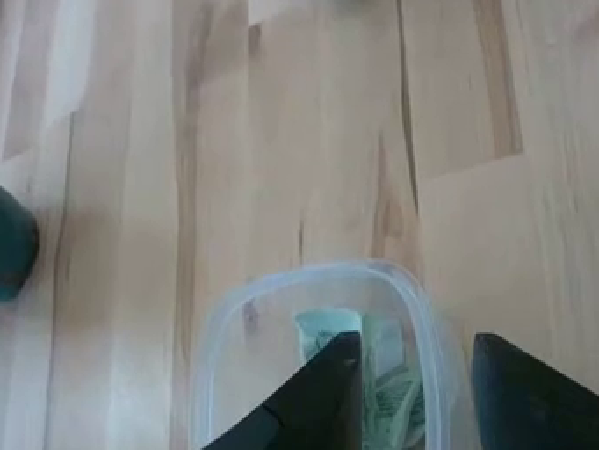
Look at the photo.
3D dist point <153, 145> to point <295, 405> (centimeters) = 27
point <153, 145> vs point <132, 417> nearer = point <132, 417>
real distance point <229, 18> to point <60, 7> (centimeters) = 18
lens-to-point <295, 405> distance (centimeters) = 7
